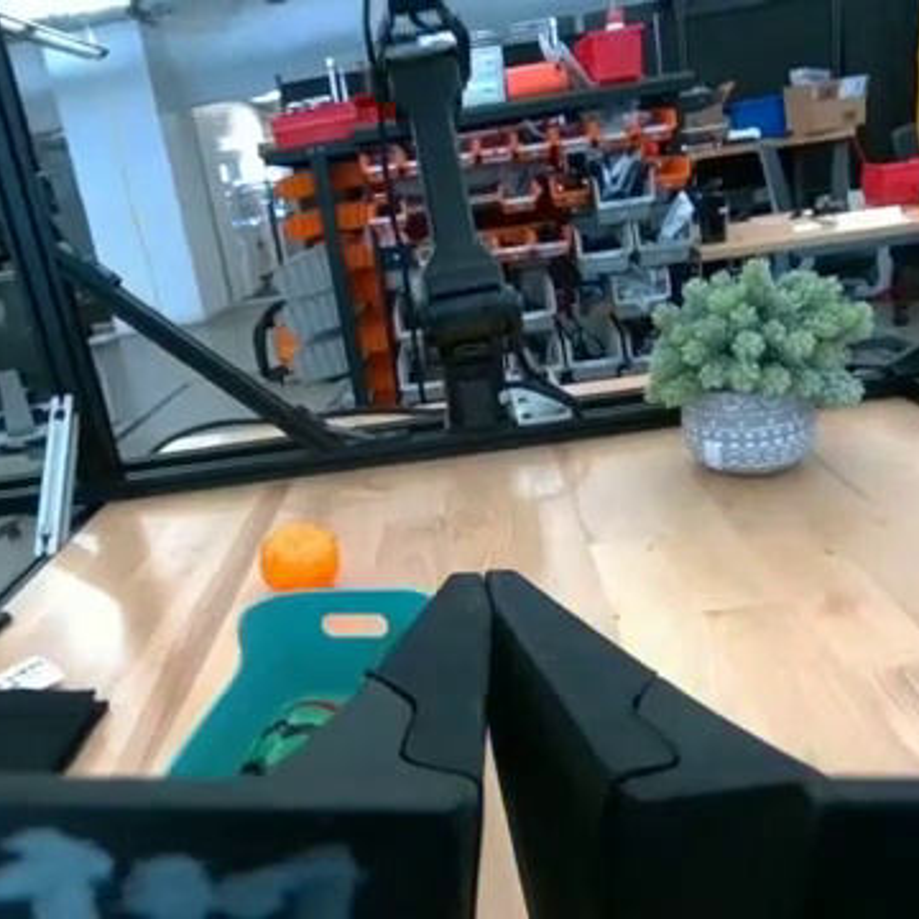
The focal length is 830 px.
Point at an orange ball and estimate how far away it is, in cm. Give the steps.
Pixel: (302, 547)
Opposite edges: (261, 557), (338, 557)
Size in pixels = 338 − 261 = 77 px
Actual size ≈ 4.8 cm
Depth = focal length × actual size ÷ size in pixels = 830 × 4.8 ÷ 77 = 51.7 cm
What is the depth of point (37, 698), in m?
0.444
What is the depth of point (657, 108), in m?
2.021
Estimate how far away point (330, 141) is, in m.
2.301
